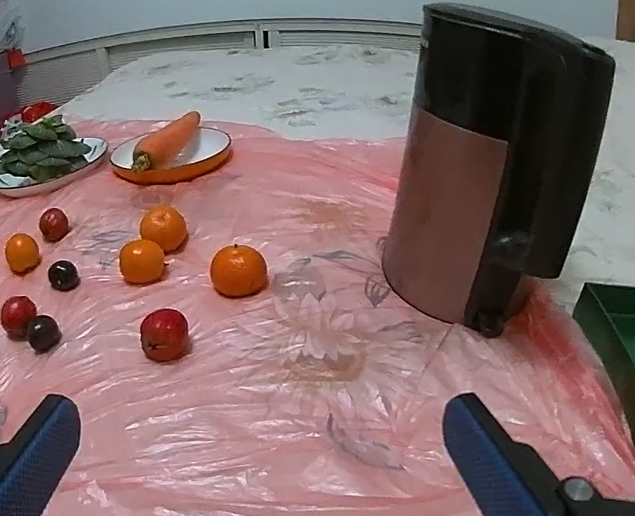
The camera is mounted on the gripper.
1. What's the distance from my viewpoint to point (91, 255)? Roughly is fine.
0.4 m.
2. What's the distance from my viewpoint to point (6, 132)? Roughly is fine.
1.6 m.
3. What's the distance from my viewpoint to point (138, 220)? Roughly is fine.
0.4 m.
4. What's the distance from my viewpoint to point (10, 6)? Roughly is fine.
1.5 m.
